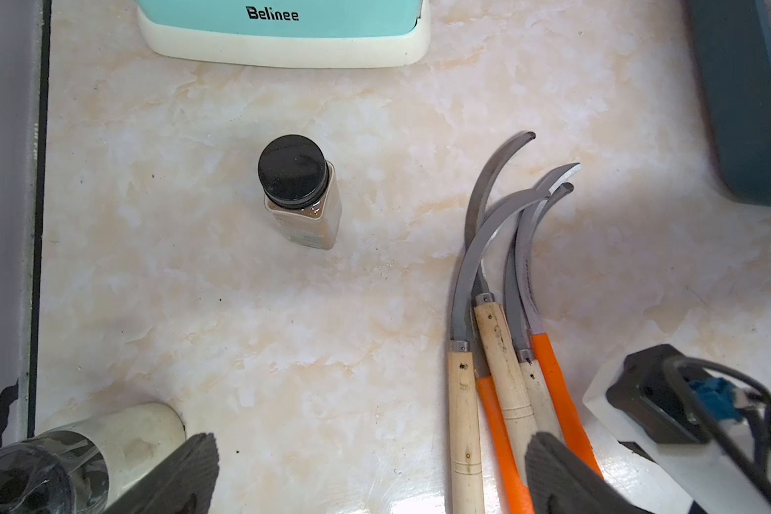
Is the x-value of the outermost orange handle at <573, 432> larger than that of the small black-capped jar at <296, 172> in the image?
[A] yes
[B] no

[A] yes

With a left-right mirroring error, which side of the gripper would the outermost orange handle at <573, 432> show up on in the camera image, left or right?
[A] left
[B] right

[A] left

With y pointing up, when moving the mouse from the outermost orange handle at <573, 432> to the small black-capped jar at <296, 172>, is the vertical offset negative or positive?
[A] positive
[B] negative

[A] positive

